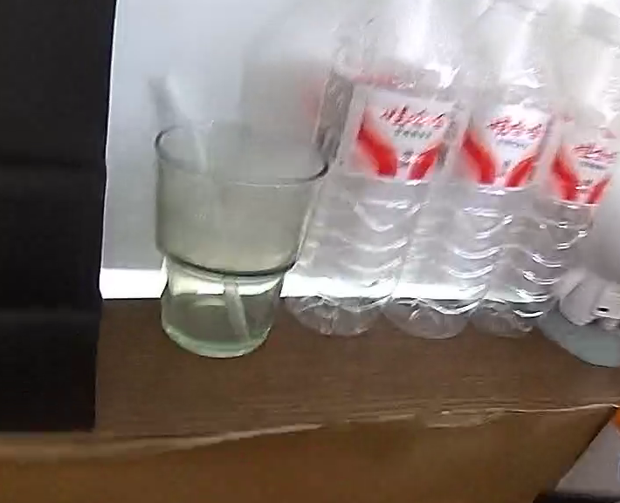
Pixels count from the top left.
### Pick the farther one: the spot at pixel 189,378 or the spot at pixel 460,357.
The spot at pixel 460,357 sits farther back.

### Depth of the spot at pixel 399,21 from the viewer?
Approximately 0.32m.

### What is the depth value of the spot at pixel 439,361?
Around 0.39m.

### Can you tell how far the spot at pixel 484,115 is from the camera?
Depth: 0.34m.

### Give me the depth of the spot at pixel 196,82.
Maybe 0.34m.

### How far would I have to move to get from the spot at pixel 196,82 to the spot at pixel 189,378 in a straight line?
0.16m

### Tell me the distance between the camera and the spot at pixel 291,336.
I'd estimate 0.38m.

